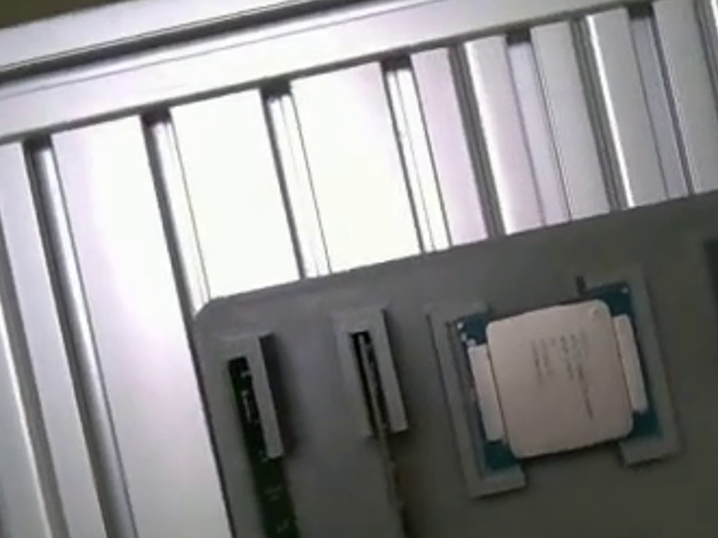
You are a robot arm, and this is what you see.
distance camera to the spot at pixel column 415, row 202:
273 mm
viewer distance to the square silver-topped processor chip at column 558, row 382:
247 mm
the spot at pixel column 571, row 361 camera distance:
248 mm
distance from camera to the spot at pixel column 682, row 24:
274 mm
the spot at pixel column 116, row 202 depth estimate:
274 mm
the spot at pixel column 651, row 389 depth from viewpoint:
249 mm
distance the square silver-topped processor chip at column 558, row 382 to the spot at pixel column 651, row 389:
29 mm
